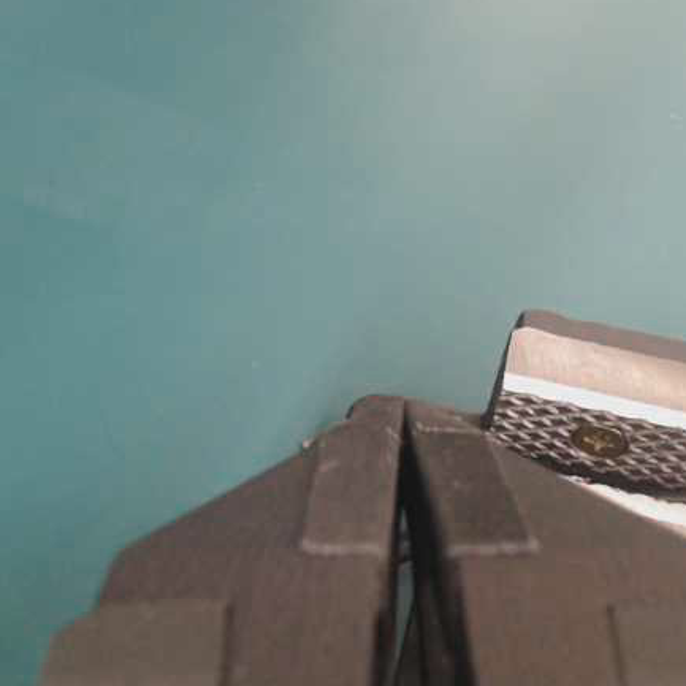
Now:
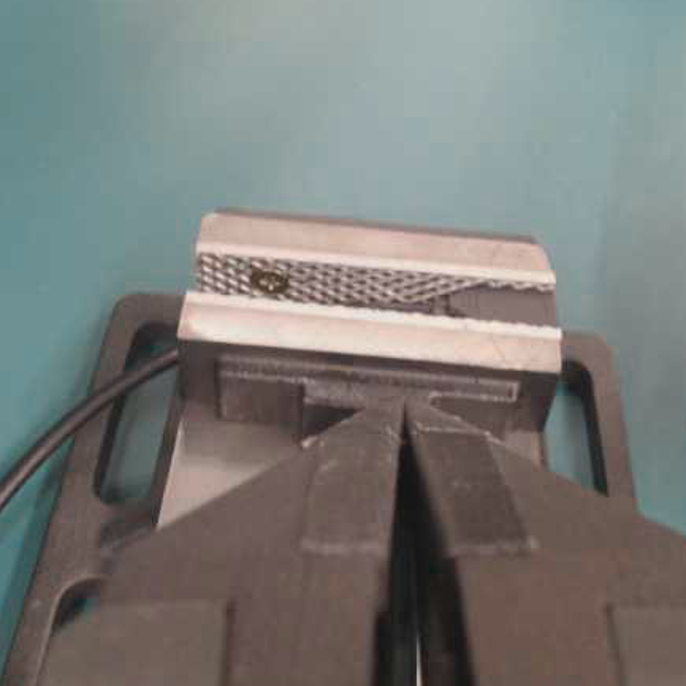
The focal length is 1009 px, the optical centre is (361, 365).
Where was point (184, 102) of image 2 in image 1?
[440, 113]
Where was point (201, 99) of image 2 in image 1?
[463, 111]
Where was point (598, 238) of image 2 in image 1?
out of view
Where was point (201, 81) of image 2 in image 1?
[463, 87]
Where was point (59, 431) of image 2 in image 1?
hidden
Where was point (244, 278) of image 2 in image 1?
[563, 431]
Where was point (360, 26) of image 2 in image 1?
[665, 31]
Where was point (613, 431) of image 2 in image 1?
out of view
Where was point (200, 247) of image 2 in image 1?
[509, 384]
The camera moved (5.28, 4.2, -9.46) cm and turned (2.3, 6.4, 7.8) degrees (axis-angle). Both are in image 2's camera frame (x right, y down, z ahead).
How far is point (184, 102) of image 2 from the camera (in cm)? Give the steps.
Same point in image 1: (440, 113)
Lens distortion: small
Without the rotation = (440, 113) rotated by (-2.3, -6.4, -7.8) degrees = (295, 155)
Parallax in x = 295 - 184 = 111 px
Pixels from centre = 295 - 361 = -66 px
Depth = (focal length · move right - pixels from centre · move ahead) / parallax = (1009 · 5.28 - (-66) · (-9.46)) / 111 = (5327.52 - 624.36) / 111 = 4703.16 / 111 = 42.4 cm
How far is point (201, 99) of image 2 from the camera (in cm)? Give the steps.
Same point in image 1: (463, 111)
Lens distortion: small
Without the rotation = (463, 111) rotated by (-2.3, -6.4, -7.8) degrees = (318, 151)
Parallax in x = 318 - 201 = 117 px
Pixels from centre = 318 - 361 = -43 px
Depth = (focal length · move right - pixels from centre · move ahead) / parallax = (1009 · 5.28 - (-43) · (-9.46)) / 117 = (5327.52 - 406.78) / 117 = 4920.74 / 117 = 42.1 cm
